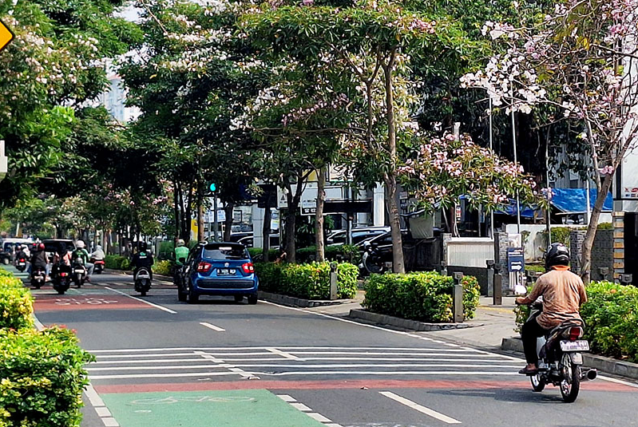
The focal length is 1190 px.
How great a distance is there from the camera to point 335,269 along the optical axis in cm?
3243

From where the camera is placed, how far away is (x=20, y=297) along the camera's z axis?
16634 millimetres

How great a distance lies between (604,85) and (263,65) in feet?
57.4

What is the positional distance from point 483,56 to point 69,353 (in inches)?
661

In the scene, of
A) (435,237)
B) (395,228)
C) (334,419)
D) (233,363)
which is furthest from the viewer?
(435,237)

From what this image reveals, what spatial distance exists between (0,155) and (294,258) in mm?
18212

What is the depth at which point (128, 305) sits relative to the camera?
3206 cm

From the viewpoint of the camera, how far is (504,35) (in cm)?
1983

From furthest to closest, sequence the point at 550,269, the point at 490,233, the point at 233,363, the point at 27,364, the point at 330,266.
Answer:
the point at 490,233
the point at 330,266
the point at 233,363
the point at 550,269
the point at 27,364

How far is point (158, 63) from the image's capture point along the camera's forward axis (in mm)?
40324

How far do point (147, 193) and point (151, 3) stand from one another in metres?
7.90

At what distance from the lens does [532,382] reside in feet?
47.4

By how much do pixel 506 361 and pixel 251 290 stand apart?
15.1 meters

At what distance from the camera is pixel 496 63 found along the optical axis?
19.8m

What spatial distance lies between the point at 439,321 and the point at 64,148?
20.7m

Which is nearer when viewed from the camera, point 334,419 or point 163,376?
point 334,419

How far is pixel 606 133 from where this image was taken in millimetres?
22790

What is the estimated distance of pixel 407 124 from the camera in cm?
3152

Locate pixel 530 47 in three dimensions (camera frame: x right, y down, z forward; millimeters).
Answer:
(3297, -2588, 18441)

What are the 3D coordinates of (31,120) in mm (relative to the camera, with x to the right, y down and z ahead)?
(-7553, -2434, 31091)

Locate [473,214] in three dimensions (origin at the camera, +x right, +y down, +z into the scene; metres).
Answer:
(7.23, 0.04, 55.34)

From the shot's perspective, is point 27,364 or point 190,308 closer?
point 27,364
